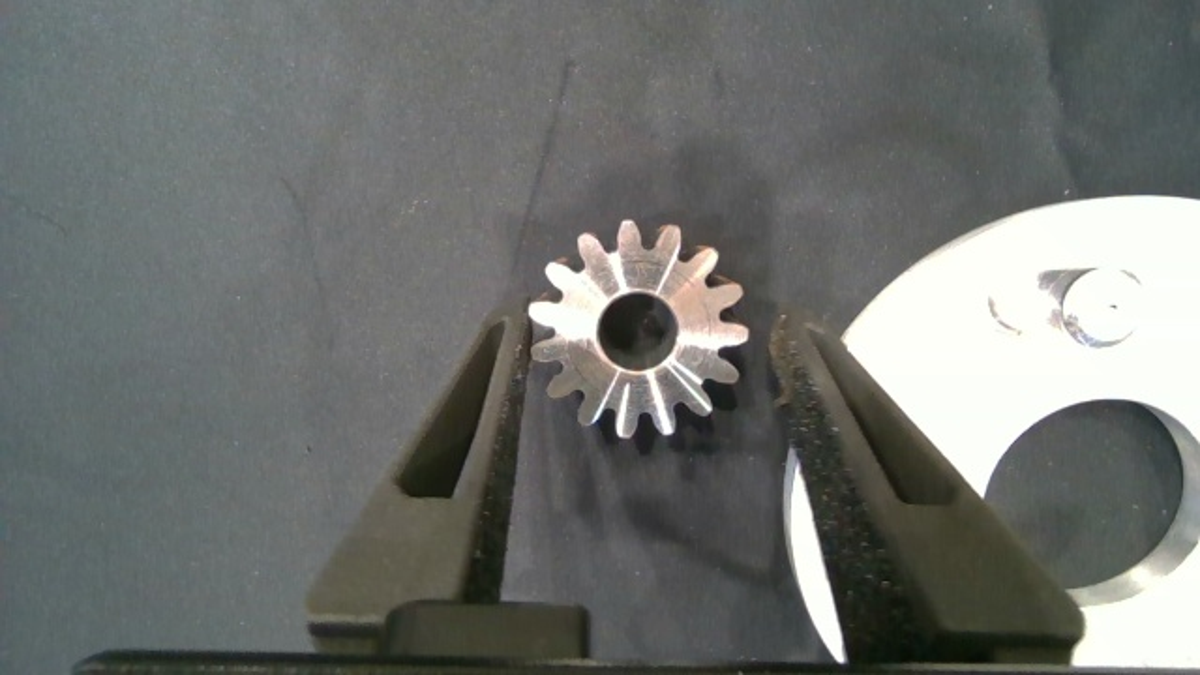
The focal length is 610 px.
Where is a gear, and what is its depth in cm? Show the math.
Pixel: (657, 284)
Edge pixels: (628, 222), (645, 412)
Apparent size = sqrt((645 - 628)**2 + (412 - 222)**2) = 191 px
Physical size ~ 3.6 cm
Depth = focal length * physical size / apparent size = 610 * 3.6 / 191 = 11.5 cm
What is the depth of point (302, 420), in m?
0.147
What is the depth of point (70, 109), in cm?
13.8
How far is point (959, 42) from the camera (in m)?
0.129
